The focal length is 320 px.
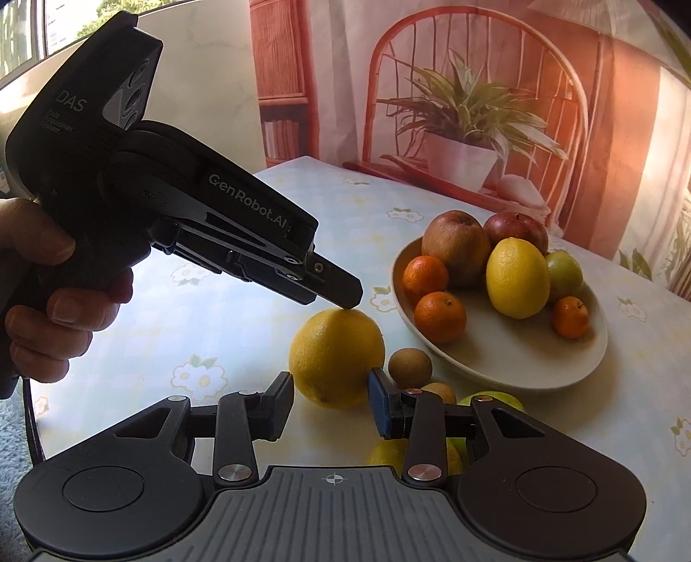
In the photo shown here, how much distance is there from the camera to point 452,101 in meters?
0.437

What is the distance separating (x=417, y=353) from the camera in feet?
0.640

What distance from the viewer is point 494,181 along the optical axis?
47.0 centimetres

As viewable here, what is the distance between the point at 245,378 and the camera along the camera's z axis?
21.3cm

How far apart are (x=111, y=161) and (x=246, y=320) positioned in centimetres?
18.2

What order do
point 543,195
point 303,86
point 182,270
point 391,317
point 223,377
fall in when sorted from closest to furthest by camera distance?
point 223,377 < point 391,317 < point 182,270 < point 543,195 < point 303,86

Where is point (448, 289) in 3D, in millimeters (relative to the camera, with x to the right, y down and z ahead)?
(102, -10, 267)

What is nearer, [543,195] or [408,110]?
[543,195]

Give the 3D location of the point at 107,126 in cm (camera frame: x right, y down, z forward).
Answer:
(-8.6, -6.7, 8.8)

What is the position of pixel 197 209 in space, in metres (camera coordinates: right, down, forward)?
(-0.047, -0.032, 0.103)

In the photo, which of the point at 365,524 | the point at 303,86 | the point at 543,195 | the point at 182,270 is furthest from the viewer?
the point at 303,86

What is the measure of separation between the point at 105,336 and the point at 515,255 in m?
0.356

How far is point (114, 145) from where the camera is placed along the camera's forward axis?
0.092m

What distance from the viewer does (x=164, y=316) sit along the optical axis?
0.869 ft

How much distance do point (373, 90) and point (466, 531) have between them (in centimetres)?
64.8

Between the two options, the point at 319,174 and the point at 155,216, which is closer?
the point at 155,216

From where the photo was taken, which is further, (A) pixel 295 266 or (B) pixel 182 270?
(B) pixel 182 270

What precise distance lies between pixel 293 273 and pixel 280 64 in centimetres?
68.7

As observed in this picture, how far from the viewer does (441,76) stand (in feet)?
1.376

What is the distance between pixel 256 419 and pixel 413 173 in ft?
1.917

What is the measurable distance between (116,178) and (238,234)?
0.177 feet

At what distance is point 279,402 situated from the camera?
0.363 feet

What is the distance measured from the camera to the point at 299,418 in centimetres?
18.9
